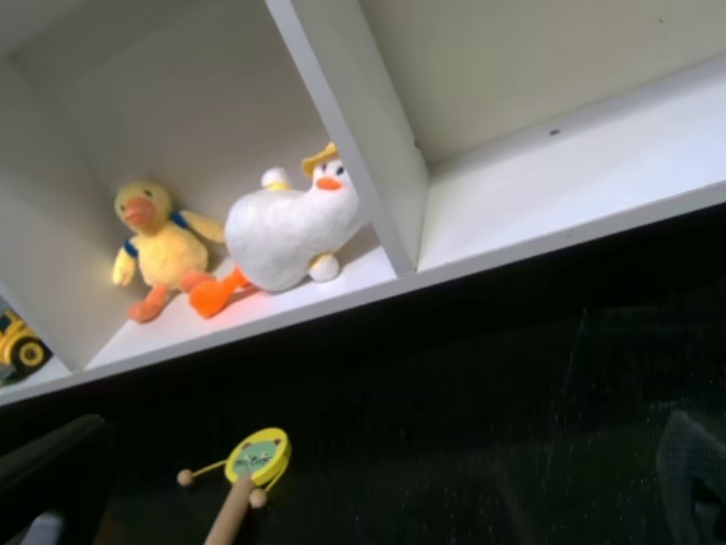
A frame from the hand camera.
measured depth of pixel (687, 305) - 31.7 cm.
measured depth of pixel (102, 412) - 53.7 cm.
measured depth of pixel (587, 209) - 29.3 cm.
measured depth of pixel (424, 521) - 26.9 cm.
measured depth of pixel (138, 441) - 45.5 cm.
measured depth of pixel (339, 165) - 33.9 cm.
